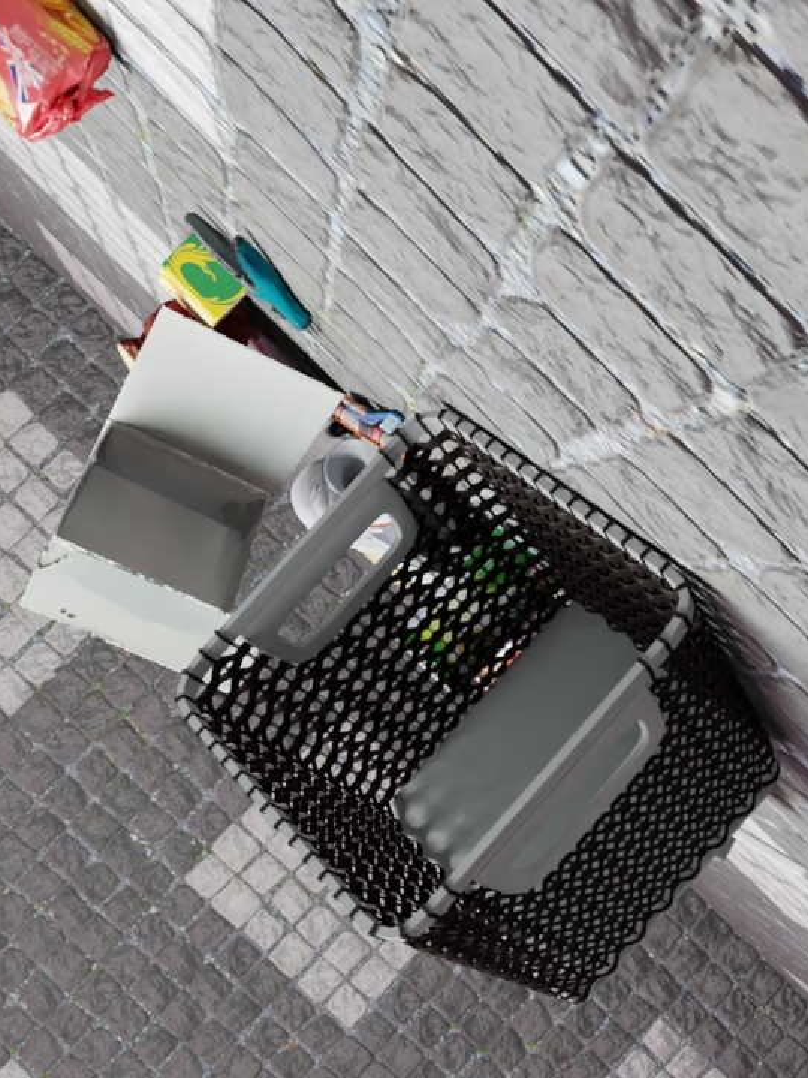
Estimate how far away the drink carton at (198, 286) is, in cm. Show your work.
Opposite edges: (171, 252), (229, 313)
Real size across the line of sight ≈ 6.8 cm
Size in pixels = √((229 - 171)² + (313 - 252)²) = 84 px
Focal length ≈ 1370 px
Depth = focal length · real size / size in pixels = 1370 · 6.8 / 84 = 110.9 cm
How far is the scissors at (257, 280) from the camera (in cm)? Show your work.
Opposite edges: (194, 213), (309, 333)
Real size across the line of sight ≈ 11.8 cm
Size in pixels = √((309 - 194)² + (333 - 213)²) = 166 px
Depth = focal length · real size / size in pixels = 1370 · 11.8 / 166 = 97.4 cm
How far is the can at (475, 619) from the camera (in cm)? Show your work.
Opposite edges: (535, 549), (426, 672)
Real size across the line of sight ≈ 12.3 cm
Size in pixels = √((535 - 426)² + (672 - 549)²) = 164 px
Depth = focal length · real size / size in pixels = 1370 · 12.3 / 164 = 102.8 cm
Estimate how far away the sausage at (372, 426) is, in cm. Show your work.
Opposite edges: (339, 404), (394, 434)
Real size across the line of sight ≈ 5.1 cm
Size in pixels = √((394 - 339)² + (434 - 404)²) = 63 px
Depth = focal length · real size / size in pixels = 1370 · 5.1 / 63 = 110.9 cm
